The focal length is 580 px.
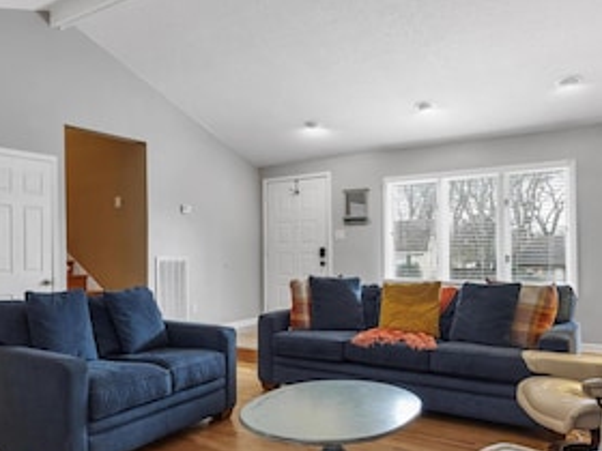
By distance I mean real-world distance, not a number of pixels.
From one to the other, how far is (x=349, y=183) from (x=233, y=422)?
175 inches

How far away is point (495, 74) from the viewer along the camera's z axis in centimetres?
566

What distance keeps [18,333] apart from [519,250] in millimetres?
5589

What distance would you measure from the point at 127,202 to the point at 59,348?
339cm

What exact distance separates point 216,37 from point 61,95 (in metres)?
1.48

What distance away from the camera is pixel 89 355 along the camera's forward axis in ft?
10.5

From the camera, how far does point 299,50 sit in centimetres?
533

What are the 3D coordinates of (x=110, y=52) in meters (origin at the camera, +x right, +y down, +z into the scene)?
(-1.89, -1.71, 5.50)

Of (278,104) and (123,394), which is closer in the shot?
(123,394)

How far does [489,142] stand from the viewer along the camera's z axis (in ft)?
23.6

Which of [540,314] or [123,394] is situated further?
[540,314]

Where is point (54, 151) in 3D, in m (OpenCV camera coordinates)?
(-2.21, -0.67, 4.86)

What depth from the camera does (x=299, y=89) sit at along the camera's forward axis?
6041 mm

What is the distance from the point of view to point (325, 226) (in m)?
7.83

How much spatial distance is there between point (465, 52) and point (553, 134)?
82.4 inches

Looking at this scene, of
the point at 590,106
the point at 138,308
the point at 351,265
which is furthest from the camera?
the point at 351,265

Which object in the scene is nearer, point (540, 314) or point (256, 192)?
point (540, 314)

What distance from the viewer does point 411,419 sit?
2.57 metres

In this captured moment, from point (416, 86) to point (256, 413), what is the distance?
4.17 meters

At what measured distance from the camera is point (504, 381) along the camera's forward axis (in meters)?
3.89

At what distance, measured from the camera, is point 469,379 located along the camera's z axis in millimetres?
4004

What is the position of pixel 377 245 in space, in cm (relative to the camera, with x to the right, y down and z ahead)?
(84, 27, 757)

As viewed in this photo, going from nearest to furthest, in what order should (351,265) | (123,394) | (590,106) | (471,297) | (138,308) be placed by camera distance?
(123,394) → (138,308) → (471,297) → (590,106) → (351,265)
